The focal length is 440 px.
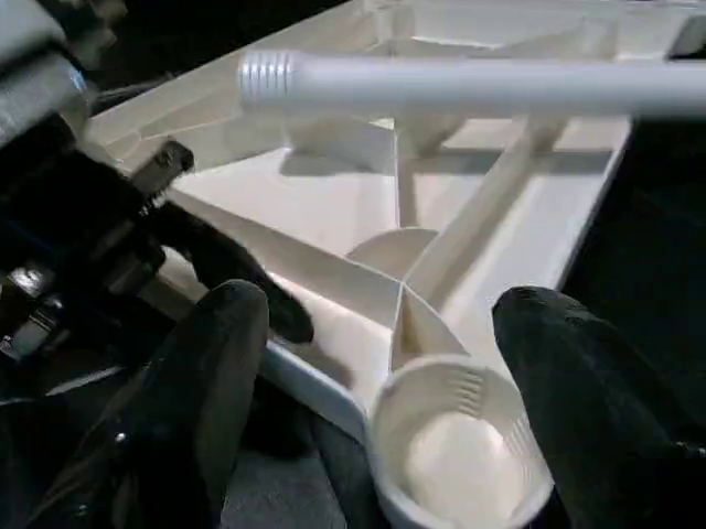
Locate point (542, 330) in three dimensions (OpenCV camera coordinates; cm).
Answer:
(3.5, 1.0, 7.8)

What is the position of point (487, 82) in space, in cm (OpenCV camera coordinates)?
(8.4, -11.5, 26.0)

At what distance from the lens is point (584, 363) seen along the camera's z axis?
0.068 m

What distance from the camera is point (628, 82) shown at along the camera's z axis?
0.255m

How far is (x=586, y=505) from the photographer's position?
0.069 meters

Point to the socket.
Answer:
(447,452)

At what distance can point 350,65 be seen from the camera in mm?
267

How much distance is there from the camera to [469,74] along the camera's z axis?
26.0cm

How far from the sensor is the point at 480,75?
26.0cm

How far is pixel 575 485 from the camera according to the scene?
2.83 inches

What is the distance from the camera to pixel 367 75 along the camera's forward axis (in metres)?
0.266
